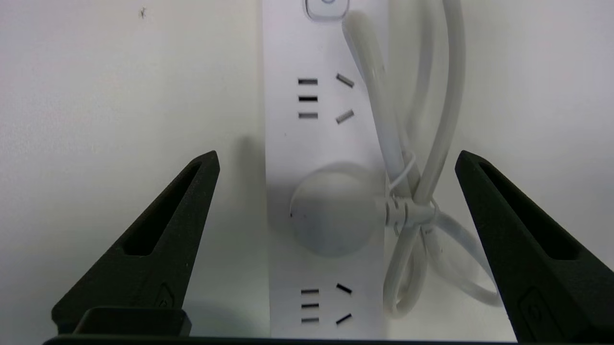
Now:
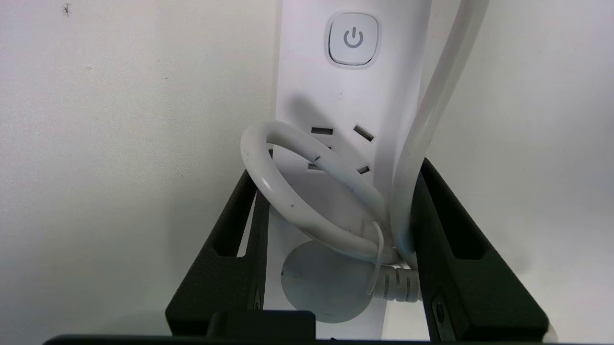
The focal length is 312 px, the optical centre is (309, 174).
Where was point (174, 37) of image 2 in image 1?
[234, 43]
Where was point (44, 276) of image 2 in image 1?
[78, 259]
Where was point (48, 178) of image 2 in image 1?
[98, 163]
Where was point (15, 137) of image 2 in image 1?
[75, 122]
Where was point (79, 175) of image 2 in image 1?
[128, 162]
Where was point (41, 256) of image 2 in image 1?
[79, 239]
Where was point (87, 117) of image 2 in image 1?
[144, 109]
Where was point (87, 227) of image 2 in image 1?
[128, 213]
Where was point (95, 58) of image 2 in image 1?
[160, 56]
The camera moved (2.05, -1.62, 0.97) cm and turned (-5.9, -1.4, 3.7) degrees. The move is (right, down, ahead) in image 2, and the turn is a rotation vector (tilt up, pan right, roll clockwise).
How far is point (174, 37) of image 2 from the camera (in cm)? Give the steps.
Same point in image 1: (234, 43)
Lens distortion: small
Corrected for the turn = (234, 43) rotated by (5.9, 1.4, -3.7) degrees = (229, 10)
Disparity in x = 229 - 174 = 55 px
Pixels from centre = 229 - 309 = -80 px
Depth = (focal length * move right - pixels from centre * move ahead) / disparity = (312 * 2.05 - (-80) * 0.97) / 55 = (639.6 - (-77.6)) / 55 = 717.2 / 55 = 13.0 cm
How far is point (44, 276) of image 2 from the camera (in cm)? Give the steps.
Same point in image 1: (78, 259)
Lens distortion: small
Corrected for the turn = (78, 259) rotated by (5.9, 1.4, -3.7) degrees = (100, 238)
Disparity in x = 100 - 44 = 56 px
Pixels from centre = 100 - 309 = -209 px
Depth = (focal length * move right - pixels from centre * move ahead) / disparity = (312 * 2.05 - (-209) * 0.97) / 56 = (639.6 - (-202.73)) / 56 = 842.33 / 56 = 15.0 cm
